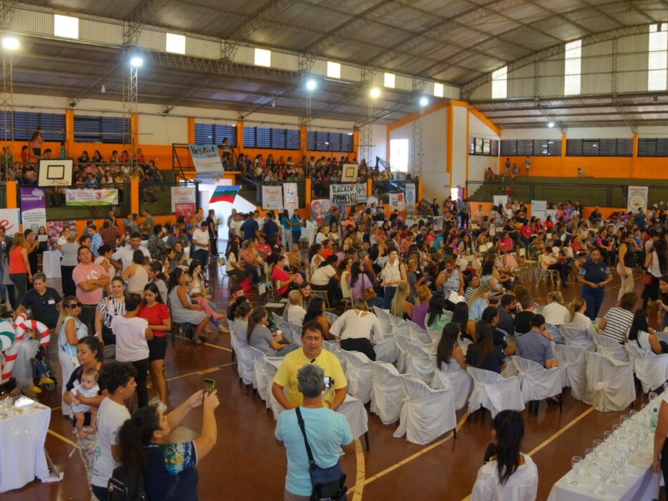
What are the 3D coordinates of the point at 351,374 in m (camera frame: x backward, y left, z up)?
(-7.19, -0.18, -1.34)

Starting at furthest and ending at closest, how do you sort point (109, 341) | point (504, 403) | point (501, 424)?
point (109, 341), point (504, 403), point (501, 424)

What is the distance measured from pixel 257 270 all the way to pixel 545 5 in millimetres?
17913

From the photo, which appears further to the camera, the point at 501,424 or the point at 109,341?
the point at 109,341

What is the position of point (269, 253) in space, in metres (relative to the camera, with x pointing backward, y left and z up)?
(-13.22, 1.28, -0.06)

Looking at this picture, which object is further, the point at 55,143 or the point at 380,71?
the point at 380,71

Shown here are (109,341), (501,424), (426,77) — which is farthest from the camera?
(426,77)

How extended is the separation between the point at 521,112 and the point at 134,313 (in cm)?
3038

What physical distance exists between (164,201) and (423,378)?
16.1 meters

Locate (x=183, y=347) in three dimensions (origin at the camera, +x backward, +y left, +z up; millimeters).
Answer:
(-9856, 2229, -1442)

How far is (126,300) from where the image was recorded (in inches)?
254

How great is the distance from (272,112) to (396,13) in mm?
8659

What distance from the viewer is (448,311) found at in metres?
9.12

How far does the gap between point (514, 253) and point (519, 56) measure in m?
18.9

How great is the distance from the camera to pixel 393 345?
813 cm

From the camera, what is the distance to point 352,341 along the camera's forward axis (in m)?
7.32

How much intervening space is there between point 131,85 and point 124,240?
27.8 ft

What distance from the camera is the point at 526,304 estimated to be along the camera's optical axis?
25.5 feet

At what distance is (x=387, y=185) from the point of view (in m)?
30.1

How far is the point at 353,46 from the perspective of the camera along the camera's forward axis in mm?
25079

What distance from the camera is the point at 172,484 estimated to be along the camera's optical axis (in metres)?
3.31

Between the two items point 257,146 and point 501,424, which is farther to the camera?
point 257,146

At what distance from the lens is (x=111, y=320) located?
7211 millimetres
